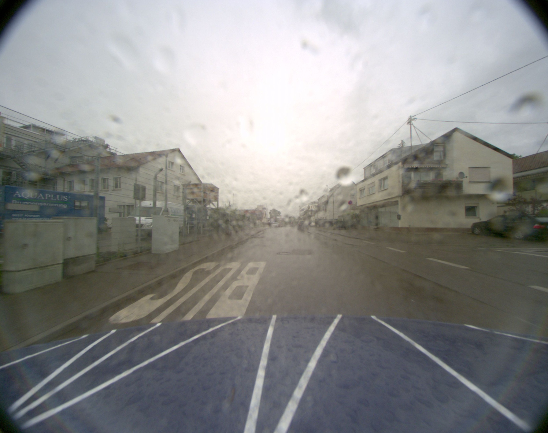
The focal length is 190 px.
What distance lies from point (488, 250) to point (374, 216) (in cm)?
1363

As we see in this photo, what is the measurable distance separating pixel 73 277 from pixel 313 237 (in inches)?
613

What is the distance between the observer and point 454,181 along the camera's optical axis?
16420 millimetres

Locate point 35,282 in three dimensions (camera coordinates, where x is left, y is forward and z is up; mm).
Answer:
(4890, 3930, -1297)

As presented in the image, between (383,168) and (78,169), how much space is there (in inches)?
1457

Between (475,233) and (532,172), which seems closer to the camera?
(475,233)

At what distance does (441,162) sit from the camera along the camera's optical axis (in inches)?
712

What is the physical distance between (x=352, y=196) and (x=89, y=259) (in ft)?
162

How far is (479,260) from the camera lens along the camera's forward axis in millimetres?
7852

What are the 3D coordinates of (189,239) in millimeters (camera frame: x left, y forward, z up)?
(4928, 11079, -1214)

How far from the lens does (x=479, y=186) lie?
17.1m

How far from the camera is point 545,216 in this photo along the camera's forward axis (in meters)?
13.4

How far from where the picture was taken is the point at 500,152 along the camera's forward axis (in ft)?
56.1

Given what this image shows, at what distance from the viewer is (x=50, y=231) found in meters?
4.17

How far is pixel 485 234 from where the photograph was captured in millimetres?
15237

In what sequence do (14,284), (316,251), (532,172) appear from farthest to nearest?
(532,172) → (316,251) → (14,284)

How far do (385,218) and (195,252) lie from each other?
69.0ft

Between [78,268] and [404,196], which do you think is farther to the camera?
[404,196]

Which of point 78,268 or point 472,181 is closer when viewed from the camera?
point 78,268

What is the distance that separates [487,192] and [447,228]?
4.30 m

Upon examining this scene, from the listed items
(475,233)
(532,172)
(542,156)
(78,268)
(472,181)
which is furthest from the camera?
(542,156)

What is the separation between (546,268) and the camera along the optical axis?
660 cm

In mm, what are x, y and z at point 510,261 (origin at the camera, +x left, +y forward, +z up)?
(-9336, 7636, -1683)
